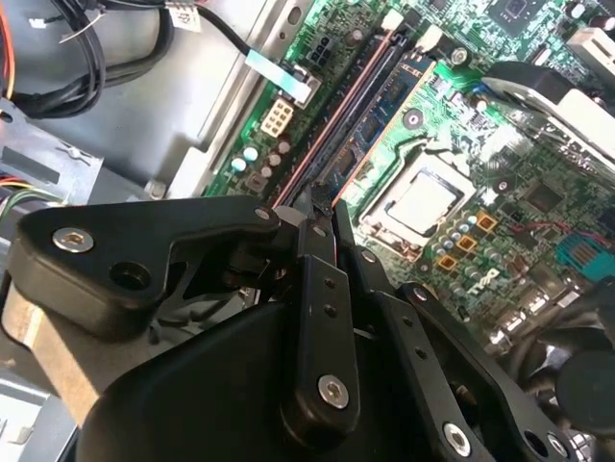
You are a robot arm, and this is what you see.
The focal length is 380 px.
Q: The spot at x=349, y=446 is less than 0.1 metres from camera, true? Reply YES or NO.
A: YES.
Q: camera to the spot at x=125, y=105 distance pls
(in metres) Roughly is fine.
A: I'd say 0.23 metres.
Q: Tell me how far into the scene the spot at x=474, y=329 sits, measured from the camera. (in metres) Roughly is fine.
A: Looks like 0.30 metres.
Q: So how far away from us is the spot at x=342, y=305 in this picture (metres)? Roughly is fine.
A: That's 0.09 metres.
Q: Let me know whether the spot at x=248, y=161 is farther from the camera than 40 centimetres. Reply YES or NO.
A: NO.
